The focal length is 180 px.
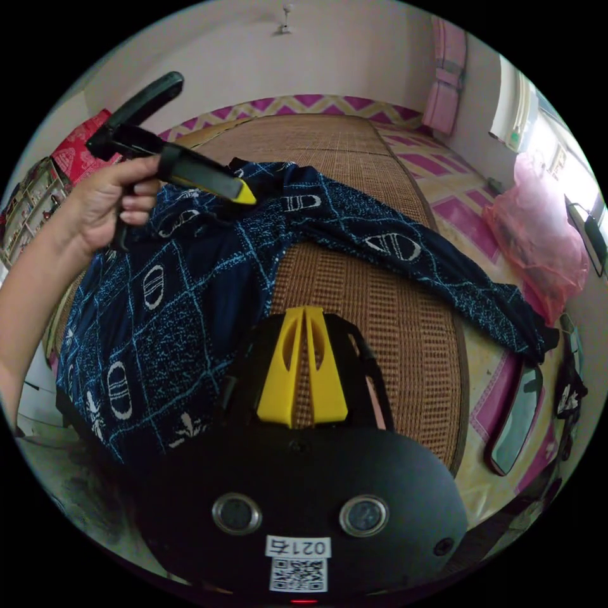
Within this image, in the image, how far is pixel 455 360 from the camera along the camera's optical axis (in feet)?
0.629

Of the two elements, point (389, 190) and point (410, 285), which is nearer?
point (410, 285)

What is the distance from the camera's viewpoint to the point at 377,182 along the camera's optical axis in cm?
35.1

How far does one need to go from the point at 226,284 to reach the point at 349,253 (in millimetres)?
193

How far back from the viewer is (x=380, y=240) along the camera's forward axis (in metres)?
0.264

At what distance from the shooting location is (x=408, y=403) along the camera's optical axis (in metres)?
0.179

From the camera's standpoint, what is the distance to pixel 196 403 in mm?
186

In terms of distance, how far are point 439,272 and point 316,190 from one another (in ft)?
0.951

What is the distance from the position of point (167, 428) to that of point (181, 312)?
17.6 cm

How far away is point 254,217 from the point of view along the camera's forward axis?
12.03 inches

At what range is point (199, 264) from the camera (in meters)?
0.270

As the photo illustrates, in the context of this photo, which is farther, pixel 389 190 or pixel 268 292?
pixel 389 190

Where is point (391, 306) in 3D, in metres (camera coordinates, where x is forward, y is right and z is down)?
(0.230, 0.117, -0.003)

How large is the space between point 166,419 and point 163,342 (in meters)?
0.116

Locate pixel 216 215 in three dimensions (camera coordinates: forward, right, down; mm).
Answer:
(308, -185, -191)

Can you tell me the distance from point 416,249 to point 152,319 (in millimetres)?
459

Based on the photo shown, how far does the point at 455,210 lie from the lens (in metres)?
0.307

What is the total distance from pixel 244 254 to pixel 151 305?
19.7cm

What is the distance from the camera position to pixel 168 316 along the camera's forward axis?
0.238 meters

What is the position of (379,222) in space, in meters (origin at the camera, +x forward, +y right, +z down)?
(0.282, 0.130, -0.154)

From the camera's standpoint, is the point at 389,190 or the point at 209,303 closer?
the point at 209,303
